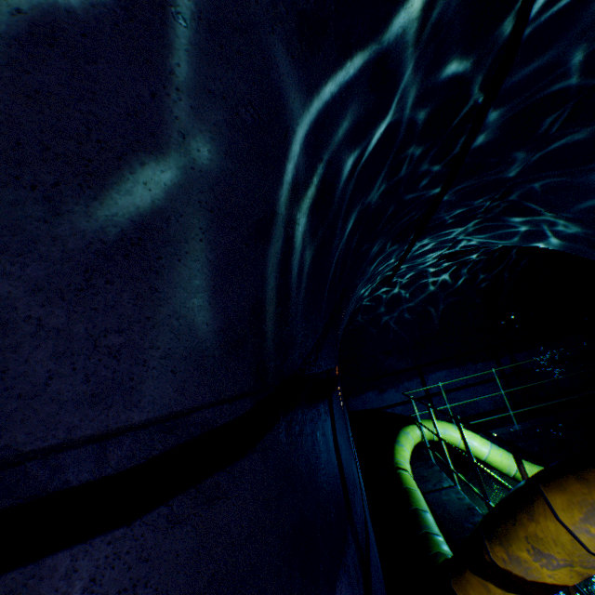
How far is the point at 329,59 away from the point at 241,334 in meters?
1.06

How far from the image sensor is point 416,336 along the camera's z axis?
27.7ft

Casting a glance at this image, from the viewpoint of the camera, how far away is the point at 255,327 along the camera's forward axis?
1115 millimetres

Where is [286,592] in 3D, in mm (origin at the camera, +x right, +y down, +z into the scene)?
(-36, 1003, 1011)

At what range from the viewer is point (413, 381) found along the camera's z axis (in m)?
8.35

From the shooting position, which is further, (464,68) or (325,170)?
(464,68)

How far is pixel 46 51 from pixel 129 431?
893 millimetres

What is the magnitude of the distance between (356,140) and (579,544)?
2.23 meters

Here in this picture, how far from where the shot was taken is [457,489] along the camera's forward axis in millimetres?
4543

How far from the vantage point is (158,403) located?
2.78 ft

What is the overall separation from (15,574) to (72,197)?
84 cm

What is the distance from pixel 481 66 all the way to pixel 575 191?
9.42 feet

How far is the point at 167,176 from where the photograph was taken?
828 millimetres

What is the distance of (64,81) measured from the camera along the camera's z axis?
25.8 inches

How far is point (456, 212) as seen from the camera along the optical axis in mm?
3977

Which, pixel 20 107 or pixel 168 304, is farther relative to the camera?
pixel 168 304

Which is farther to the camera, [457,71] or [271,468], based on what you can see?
[457,71]

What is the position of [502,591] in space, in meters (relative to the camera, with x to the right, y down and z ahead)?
(1.17, 1.67, 1.69)

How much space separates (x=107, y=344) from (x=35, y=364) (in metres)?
0.15

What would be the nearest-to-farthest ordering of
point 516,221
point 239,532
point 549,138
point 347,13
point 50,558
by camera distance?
point 50,558, point 239,532, point 347,13, point 549,138, point 516,221

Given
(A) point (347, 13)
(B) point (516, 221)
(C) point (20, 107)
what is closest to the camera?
(C) point (20, 107)

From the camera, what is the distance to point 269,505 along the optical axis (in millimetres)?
1049

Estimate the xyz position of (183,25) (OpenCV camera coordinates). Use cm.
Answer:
(-29, -69, 75)
